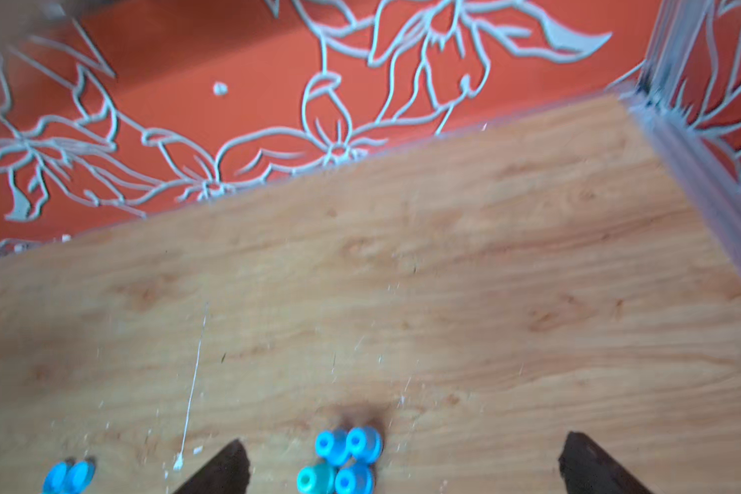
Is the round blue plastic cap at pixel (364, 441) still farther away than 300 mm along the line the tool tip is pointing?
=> no
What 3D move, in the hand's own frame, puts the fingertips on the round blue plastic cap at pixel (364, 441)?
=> Move the gripper 35 mm left, 149 mm down and 117 mm forward.
